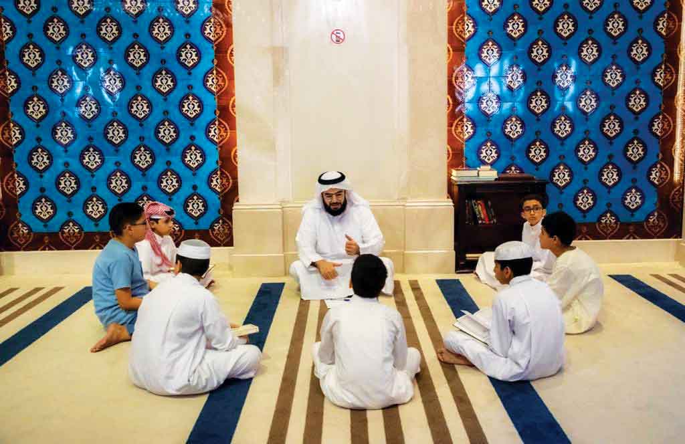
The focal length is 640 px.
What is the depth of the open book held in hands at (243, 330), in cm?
408.8
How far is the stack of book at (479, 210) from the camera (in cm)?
623.4
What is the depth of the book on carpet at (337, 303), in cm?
529.7
